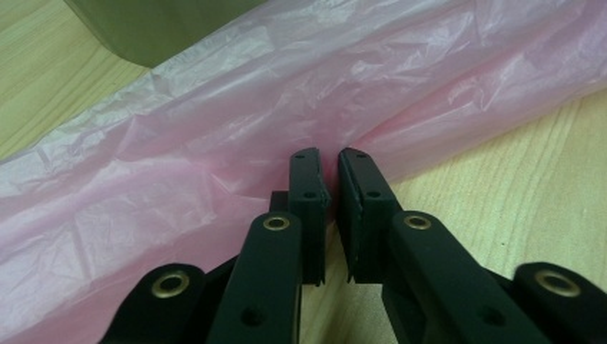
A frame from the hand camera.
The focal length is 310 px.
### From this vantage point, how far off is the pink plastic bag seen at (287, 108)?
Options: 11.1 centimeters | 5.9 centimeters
11.1 centimeters

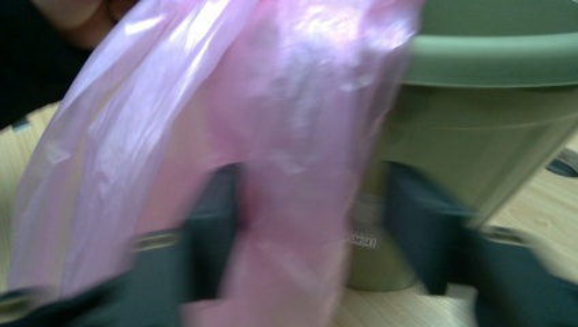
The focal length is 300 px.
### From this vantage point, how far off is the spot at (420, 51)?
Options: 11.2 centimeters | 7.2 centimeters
7.2 centimeters

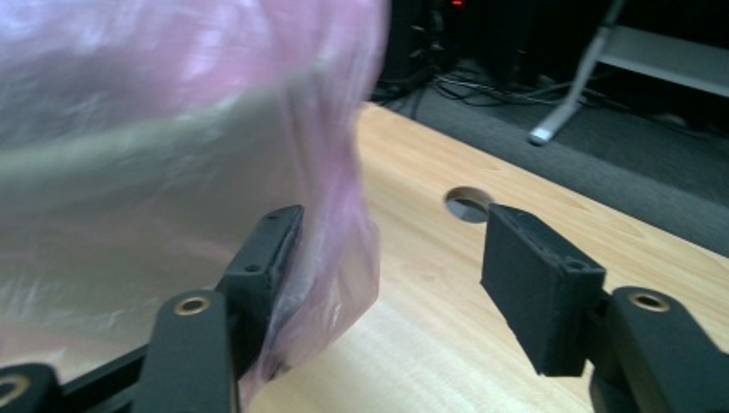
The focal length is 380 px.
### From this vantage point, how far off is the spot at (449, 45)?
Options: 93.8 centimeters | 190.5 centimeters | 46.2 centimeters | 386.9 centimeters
190.5 centimeters

